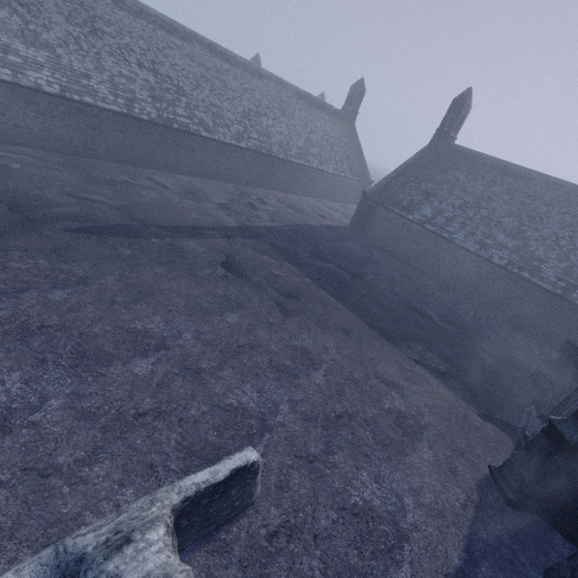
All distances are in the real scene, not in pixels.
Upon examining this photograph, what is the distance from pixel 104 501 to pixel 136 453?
2.81 ft

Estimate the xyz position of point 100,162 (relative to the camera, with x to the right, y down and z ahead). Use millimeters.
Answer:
(-11309, -7594, 18787)

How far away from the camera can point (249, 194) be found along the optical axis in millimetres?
24927

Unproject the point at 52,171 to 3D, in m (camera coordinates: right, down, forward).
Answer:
(-11.36, -5.63, 15.09)

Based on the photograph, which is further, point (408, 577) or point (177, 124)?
point (177, 124)

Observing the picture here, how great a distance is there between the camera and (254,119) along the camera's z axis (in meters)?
27.0

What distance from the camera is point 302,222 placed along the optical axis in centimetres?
2330

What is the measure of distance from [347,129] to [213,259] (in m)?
33.0

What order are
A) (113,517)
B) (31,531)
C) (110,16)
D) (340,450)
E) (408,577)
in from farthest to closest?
(110,16) → (340,450) → (408,577) → (31,531) → (113,517)

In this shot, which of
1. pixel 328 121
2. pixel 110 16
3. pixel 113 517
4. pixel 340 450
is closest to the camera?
pixel 113 517

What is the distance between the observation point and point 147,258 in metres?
11.3

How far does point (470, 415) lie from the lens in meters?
9.97

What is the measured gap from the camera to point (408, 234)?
24082 millimetres

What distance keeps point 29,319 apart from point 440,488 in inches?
410

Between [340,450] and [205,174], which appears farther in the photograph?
[205,174]

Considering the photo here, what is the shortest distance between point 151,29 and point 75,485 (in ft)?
91.4

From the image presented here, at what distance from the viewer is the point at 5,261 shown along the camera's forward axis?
28.4 ft

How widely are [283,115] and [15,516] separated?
1284 inches

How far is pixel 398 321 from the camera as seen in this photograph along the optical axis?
46.6 feet

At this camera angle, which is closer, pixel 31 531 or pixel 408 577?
pixel 31 531

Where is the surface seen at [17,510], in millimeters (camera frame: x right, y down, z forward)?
(-3862, 3159, 4391)

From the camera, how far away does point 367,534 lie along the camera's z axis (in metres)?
5.72

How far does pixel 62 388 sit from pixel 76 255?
18.0 feet
